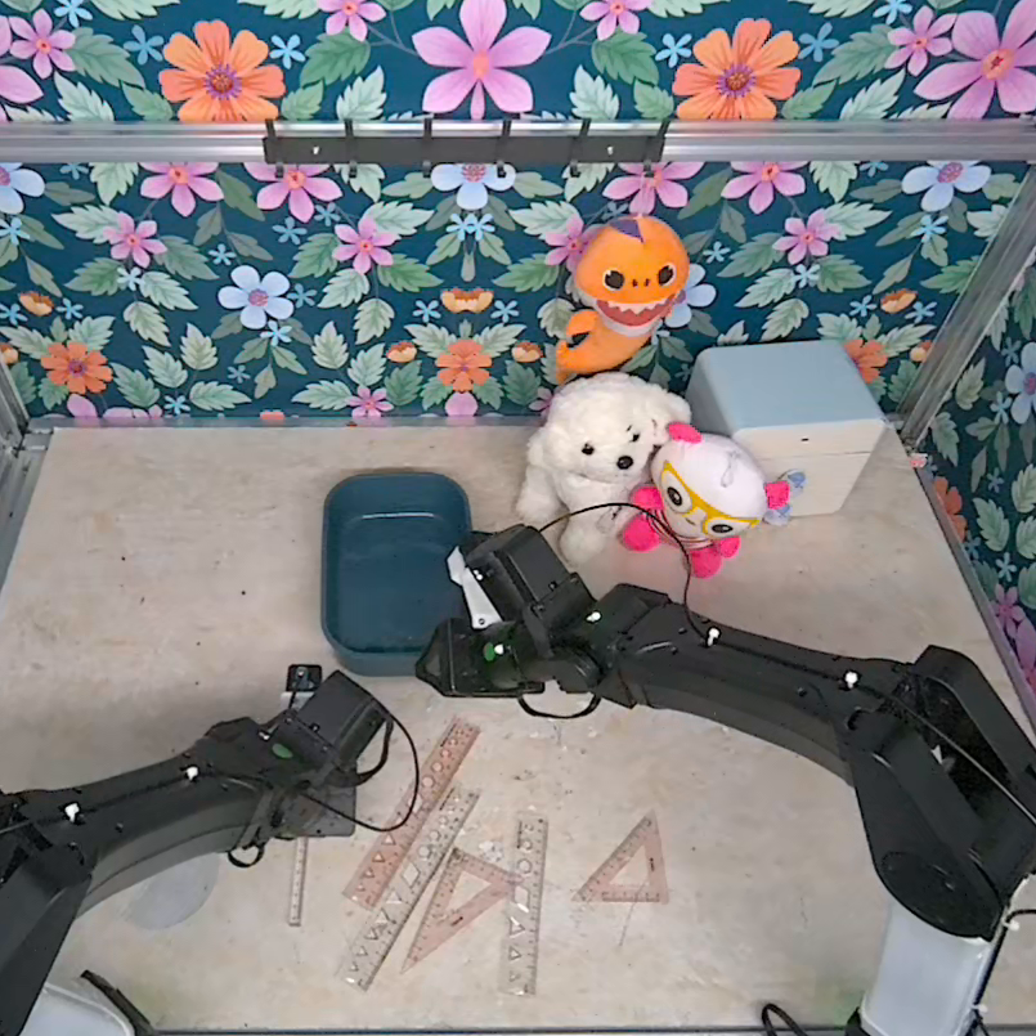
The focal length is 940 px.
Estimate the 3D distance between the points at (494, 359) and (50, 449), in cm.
58.0
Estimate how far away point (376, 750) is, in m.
0.756
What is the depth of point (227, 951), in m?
0.830
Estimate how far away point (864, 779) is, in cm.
49.4
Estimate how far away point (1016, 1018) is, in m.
0.799
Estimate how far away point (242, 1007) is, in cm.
80.8
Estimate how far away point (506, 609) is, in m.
0.741
